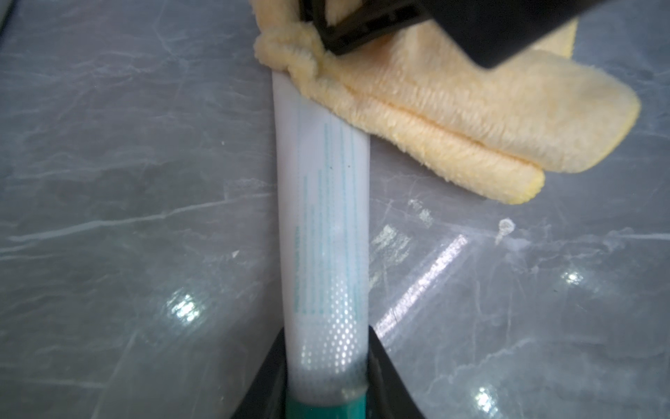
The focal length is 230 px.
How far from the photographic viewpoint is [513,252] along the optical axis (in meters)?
0.113

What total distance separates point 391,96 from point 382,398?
0.092 m

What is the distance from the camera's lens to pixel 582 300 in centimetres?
11.4

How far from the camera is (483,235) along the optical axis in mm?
113

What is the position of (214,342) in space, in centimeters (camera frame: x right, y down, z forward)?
(-4.7, 5.2, 9.5)

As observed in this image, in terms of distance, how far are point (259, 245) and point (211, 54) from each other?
8.8 centimetres

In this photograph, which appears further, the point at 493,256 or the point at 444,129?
the point at 493,256

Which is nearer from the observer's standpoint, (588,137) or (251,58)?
(588,137)

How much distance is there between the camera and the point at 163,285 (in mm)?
96

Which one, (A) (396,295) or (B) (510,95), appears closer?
(B) (510,95)

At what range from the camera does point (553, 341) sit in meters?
0.110

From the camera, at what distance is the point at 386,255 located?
4.20 inches

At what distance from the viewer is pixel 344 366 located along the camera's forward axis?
75 millimetres

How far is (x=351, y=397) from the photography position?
2.91 inches

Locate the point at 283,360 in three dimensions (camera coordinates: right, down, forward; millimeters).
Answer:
(-15, 47, 76)

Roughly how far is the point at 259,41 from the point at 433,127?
0.083 meters

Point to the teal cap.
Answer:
(321, 411)

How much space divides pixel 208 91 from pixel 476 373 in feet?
0.559
